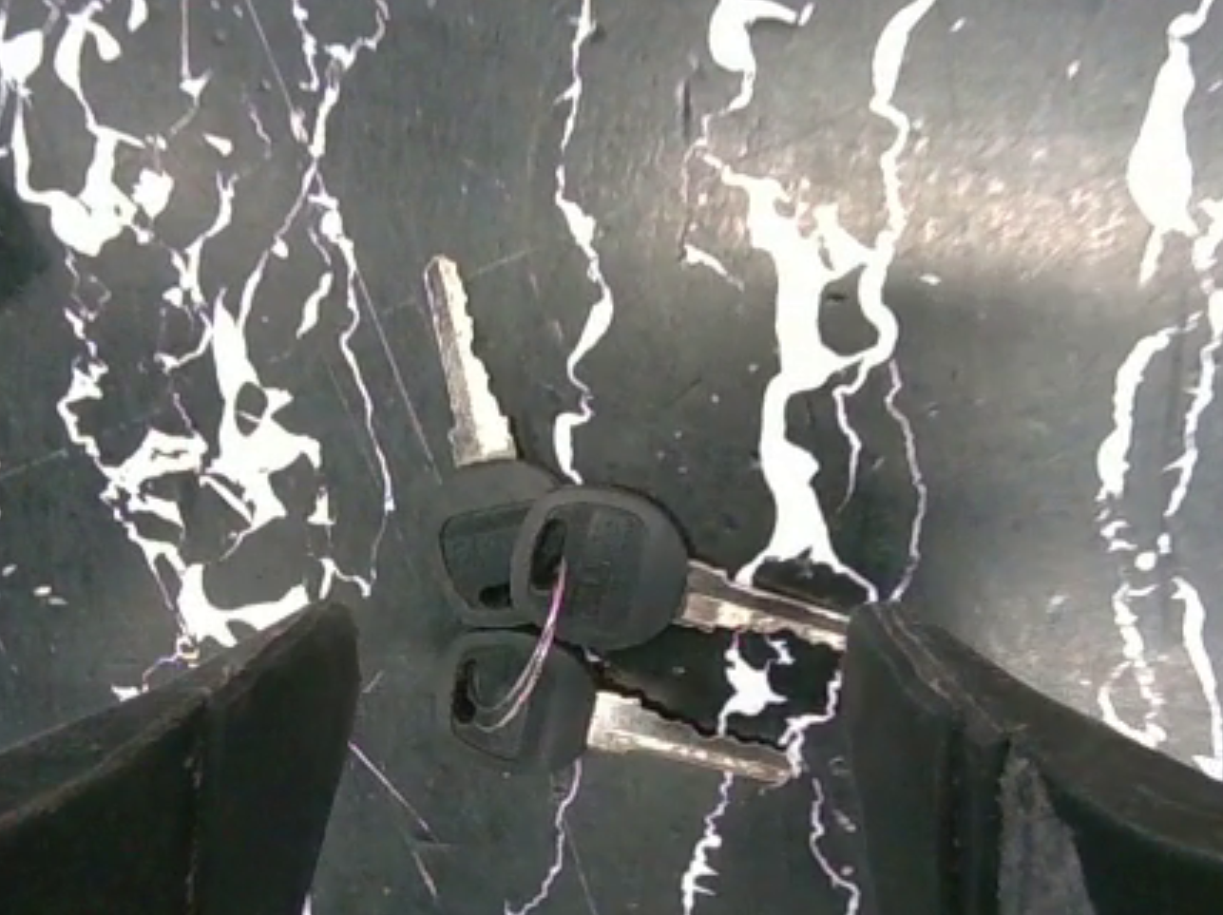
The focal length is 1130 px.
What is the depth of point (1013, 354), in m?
0.179
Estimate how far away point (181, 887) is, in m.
0.089
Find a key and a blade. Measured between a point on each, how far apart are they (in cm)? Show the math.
Key: at (571, 716), depth ≈ 19.5 cm
Blade: at (480, 437), depth ≈ 19.3 cm
Difference across the image ≈ 5.1 cm
Depth difference = 19.5 - 19.3 = 0.2 cm
Distance = sqrt(difference across the image^2 + depth difference^2) = sqrt(5.1^2 + 0.2^2) = 5.1 cm
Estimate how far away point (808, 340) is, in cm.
18.4
